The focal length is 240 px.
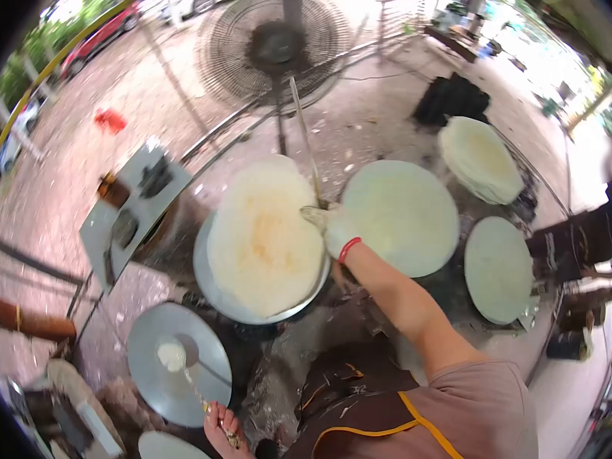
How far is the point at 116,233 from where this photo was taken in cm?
55.9

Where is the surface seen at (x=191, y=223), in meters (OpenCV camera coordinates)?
(-0.419, -0.022, 0.783)

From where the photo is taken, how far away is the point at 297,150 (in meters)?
1.760

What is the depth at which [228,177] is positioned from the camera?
163.7 centimetres

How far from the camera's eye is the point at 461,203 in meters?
1.424

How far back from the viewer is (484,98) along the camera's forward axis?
138.3 centimetres

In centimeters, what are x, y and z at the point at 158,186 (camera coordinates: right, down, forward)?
(-44.9, -12.9, 60.2)

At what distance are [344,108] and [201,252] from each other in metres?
1.906

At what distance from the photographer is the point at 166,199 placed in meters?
0.605

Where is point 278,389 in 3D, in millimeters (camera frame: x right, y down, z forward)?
(-186, 976, 1193)

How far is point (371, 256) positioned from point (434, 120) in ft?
6.443

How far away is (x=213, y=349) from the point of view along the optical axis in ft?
1.788

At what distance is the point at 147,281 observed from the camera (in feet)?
4.641

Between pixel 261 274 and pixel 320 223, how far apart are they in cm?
21.0

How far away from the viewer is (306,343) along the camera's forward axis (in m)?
1.253
